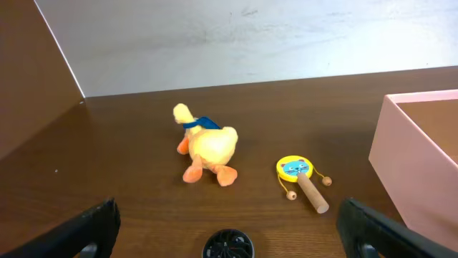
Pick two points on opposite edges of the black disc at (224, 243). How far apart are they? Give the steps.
Physical size ≈ 4.8 cm
Opposite edges: (205, 243), (252, 243)
Size in the image = 252 − 205 = 47 px
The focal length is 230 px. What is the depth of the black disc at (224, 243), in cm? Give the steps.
Distance from the camera = focal length × physical size / size in the image = 230 × 4.8 / 47 = 23.5 cm
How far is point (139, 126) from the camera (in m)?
0.511
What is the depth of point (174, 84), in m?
0.656
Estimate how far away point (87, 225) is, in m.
0.075
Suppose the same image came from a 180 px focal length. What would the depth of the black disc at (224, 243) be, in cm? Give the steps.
Distance from the camera = focal length × physical size / size in the image = 180 × 4.8 / 47 = 18.4 cm
